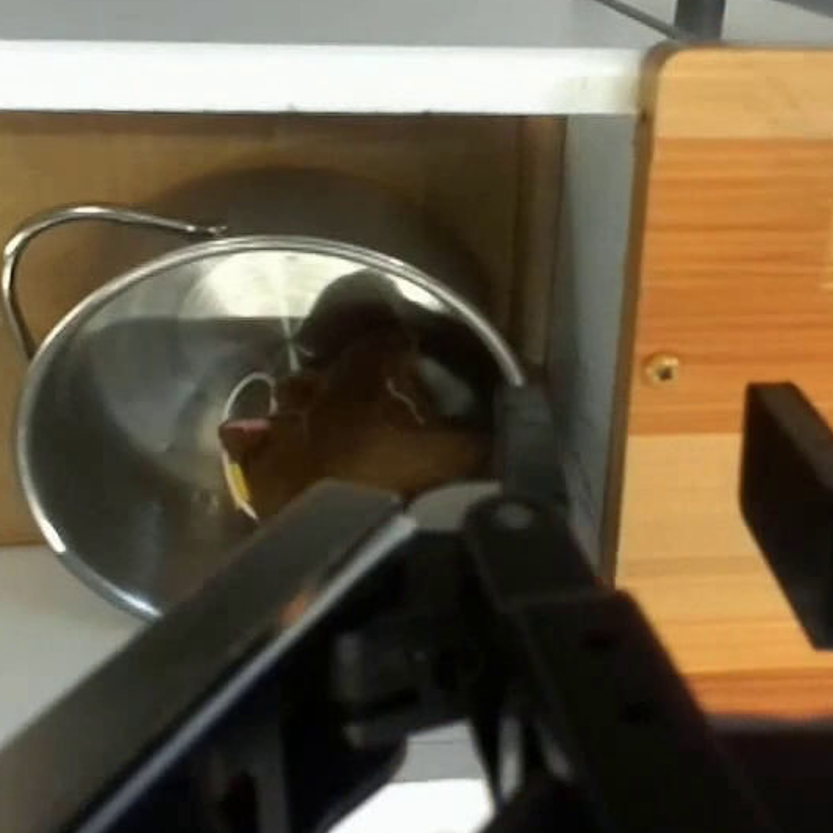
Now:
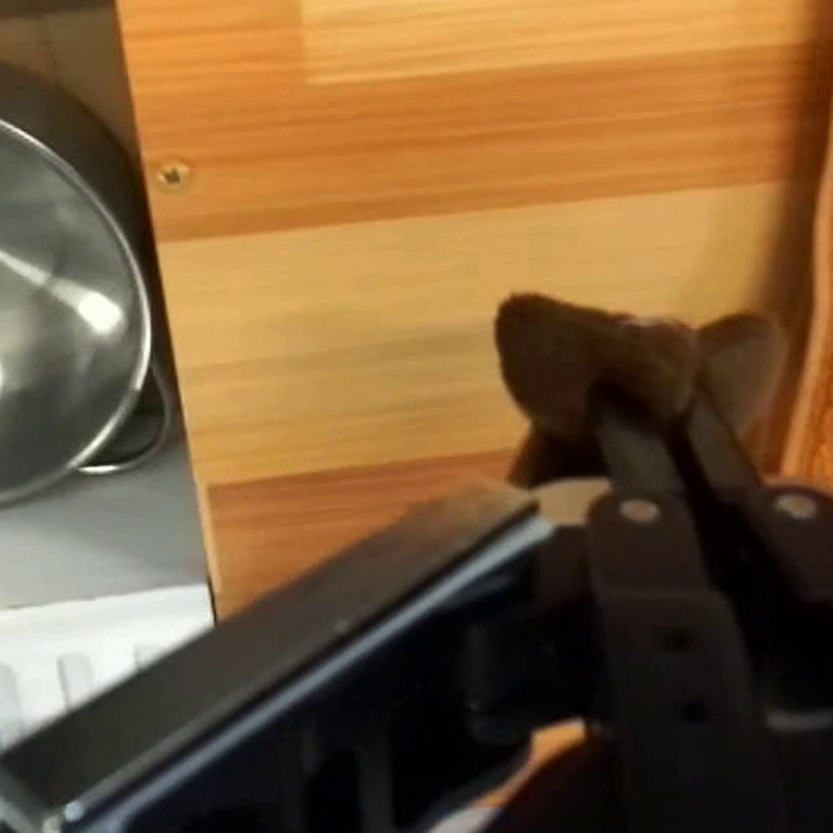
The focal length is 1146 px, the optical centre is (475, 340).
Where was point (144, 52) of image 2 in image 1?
[664, 245]
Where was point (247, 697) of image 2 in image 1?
on the gripper
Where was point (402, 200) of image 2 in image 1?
out of view
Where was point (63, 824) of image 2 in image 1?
on the gripper
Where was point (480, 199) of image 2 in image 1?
out of view
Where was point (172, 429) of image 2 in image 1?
hidden
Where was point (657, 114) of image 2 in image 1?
out of view
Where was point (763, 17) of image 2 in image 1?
out of view
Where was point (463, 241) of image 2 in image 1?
out of view
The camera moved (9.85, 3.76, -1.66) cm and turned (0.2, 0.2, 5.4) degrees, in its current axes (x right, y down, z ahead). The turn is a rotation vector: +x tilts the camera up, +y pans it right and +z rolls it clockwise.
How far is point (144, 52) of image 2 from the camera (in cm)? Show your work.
In image 1: (664, 245)
Lens distortion: small
Without the rotation = (664, 245) rotated by (-0.2, -0.2, -5.4) degrees = (650, 232)
Disparity in x = 650 - 144 = 506 px
Pixels from centre = 650 - 475 = 175 px
Depth = (focal length × move right - pixels from centre × move ahead) / disparity = (1146 × 9.85 - 175 × (-1.66)) / 506 = (11288.1 - (-290.5)) / 506 = 11578.6 / 506 = 22.9 cm
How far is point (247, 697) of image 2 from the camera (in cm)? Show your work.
In image 1: it moves with the camera, so can't triangulate
Depth by eye ≈ 9.3 cm
